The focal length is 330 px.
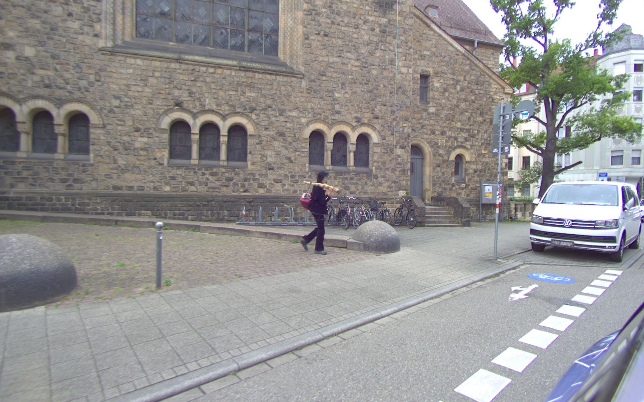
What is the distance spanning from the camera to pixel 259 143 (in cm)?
1297

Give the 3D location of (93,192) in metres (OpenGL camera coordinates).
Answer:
(-7.64, 0.17, -11.35)

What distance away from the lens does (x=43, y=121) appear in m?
11.3

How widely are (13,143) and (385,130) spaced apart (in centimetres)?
1353

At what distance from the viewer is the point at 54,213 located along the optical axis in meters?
11.0

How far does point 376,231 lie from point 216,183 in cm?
689

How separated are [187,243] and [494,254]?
24.0 ft

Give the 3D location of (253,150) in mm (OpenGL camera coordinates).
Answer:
(-2507, 1726, -12901)

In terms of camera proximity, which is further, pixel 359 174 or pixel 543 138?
pixel 543 138

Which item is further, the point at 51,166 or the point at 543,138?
the point at 543,138

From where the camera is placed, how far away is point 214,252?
7.02m

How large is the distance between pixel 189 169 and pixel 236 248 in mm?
5862

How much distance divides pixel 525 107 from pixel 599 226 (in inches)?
128

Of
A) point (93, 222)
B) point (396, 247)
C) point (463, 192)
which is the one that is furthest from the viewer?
point (463, 192)

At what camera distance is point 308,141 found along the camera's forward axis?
13725 mm

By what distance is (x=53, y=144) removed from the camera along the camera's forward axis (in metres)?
11.4

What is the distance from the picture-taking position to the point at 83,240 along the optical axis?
7.38 m

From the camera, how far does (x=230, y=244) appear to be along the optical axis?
26.3 feet

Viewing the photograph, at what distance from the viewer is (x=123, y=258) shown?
240 inches

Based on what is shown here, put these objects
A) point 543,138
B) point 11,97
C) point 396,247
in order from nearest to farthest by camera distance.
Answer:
1. point 396,247
2. point 11,97
3. point 543,138

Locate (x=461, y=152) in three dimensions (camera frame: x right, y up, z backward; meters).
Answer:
(7.29, 2.17, -16.88)

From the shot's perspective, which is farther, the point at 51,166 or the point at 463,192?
the point at 463,192

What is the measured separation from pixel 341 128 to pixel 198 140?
18.8 feet
